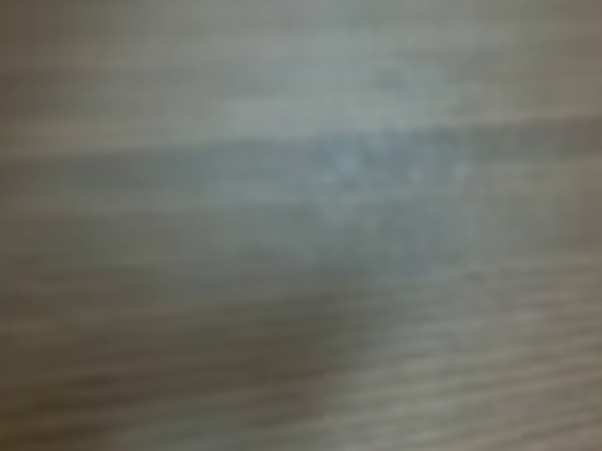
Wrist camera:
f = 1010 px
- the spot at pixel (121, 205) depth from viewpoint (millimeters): 236
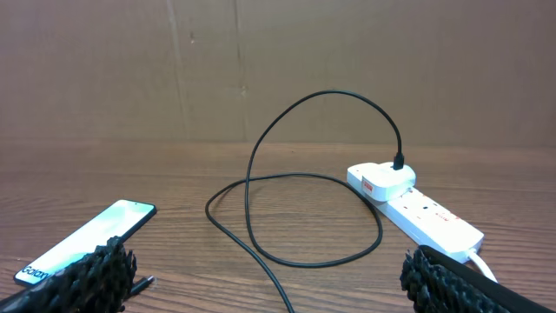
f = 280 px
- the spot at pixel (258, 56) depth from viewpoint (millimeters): 577
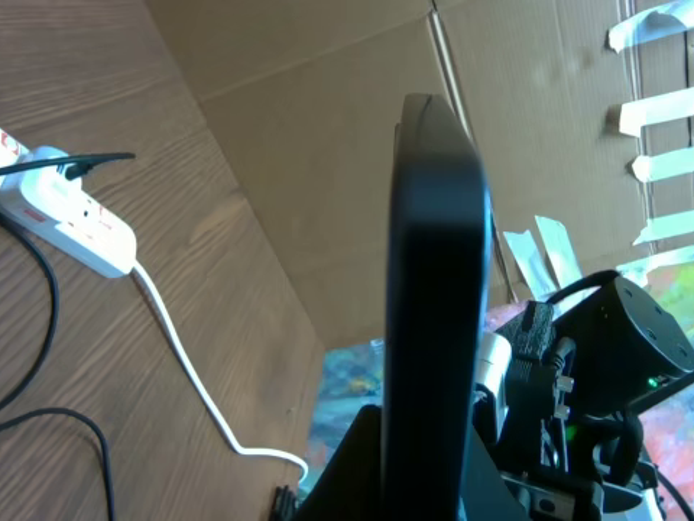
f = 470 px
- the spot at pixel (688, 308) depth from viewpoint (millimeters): 973
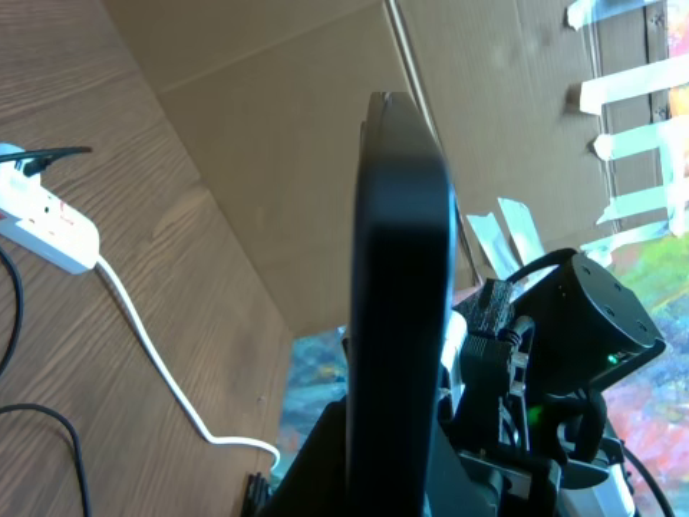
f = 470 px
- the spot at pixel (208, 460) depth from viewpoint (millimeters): 636
